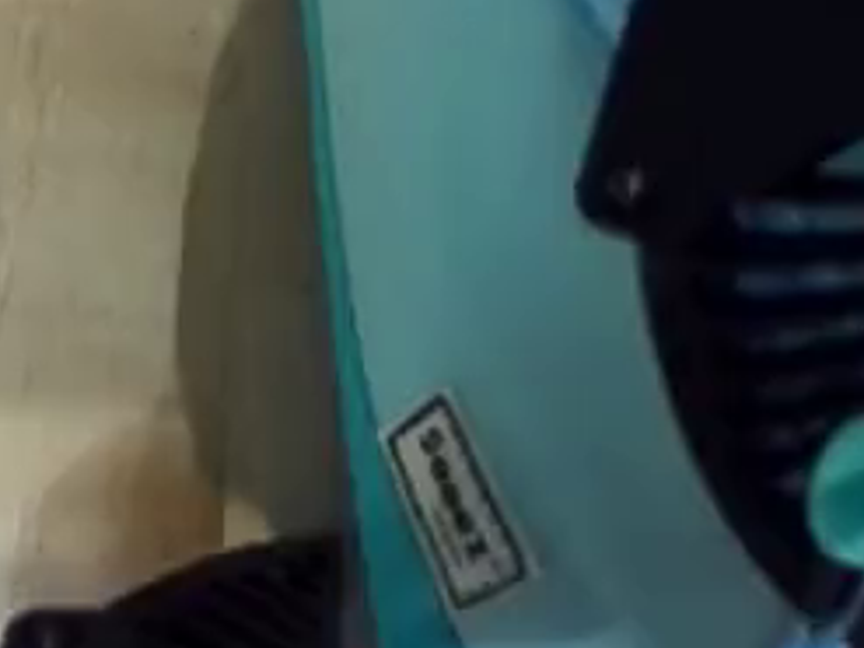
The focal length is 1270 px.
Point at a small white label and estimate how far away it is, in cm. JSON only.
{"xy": [466, 530], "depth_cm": 22.0}
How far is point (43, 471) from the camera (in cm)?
22.8
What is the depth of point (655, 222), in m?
0.14
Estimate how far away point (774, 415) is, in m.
0.15
